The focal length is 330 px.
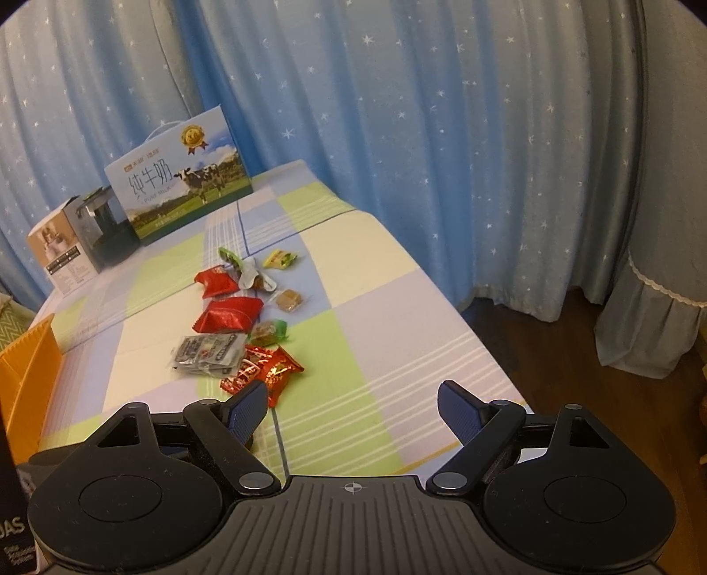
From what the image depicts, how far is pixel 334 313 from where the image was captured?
312 mm

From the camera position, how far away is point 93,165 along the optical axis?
70.0cm

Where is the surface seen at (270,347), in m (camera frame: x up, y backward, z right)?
(-0.038, -0.296, -0.077)

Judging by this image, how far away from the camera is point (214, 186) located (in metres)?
0.599

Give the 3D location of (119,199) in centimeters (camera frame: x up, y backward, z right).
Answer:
(21.9, -52.7, -48.1)

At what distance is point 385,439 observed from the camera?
20.8 centimetres

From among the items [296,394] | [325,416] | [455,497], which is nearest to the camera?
[455,497]

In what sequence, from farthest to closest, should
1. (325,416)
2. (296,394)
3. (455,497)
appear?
(296,394)
(325,416)
(455,497)

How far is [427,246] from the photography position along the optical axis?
0.965 m

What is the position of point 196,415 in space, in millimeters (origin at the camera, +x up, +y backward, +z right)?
(-30, -82, -44)

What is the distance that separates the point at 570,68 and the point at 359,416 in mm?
922

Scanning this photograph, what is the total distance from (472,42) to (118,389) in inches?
39.53

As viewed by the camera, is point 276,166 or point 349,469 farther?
point 276,166

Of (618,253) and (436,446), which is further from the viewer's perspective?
(618,253)

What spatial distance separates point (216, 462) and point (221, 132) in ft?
2.124

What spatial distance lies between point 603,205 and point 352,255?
101.4cm

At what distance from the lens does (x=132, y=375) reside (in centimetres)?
31.6

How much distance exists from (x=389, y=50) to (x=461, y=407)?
2.637ft

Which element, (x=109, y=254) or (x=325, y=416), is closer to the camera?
(x=325, y=416)

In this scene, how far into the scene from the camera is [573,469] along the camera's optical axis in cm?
5.2

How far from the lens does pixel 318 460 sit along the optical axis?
0.679ft

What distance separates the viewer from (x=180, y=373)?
30.2cm

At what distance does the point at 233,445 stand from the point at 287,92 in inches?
32.48
